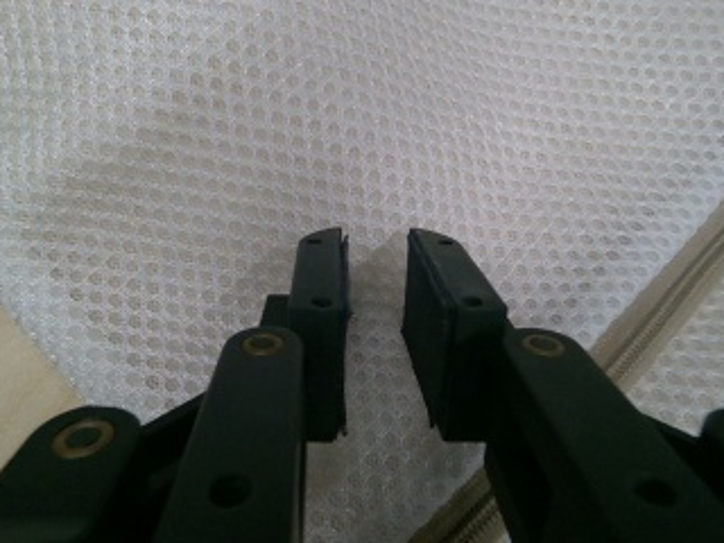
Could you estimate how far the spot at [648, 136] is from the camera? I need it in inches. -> approximately 4.8 in
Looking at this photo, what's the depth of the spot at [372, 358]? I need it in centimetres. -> approximately 10.2 cm
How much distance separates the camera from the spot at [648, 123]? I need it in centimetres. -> approximately 12.6 cm
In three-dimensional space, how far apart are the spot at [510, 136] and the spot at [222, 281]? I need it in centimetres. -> approximately 8.2 cm
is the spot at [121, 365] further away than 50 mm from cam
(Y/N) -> Y
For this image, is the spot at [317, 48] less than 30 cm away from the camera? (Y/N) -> Y
